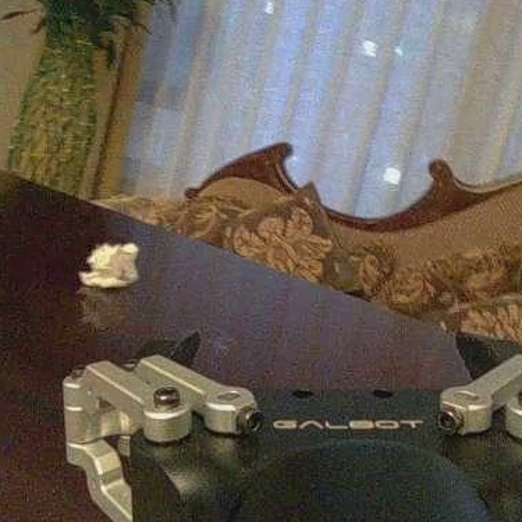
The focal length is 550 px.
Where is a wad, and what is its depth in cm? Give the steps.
Location: (112, 263)
Edge pixels: (88, 265), (137, 265)
Size in the image = 137 - 88 = 49 px
Physical size: about 4.3 cm
Distance = focal length * physical size / size in the image = 550 * 4.3 / 49 = 48.3 cm
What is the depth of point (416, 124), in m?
2.438
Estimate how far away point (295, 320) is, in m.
0.493
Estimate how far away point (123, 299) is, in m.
0.444
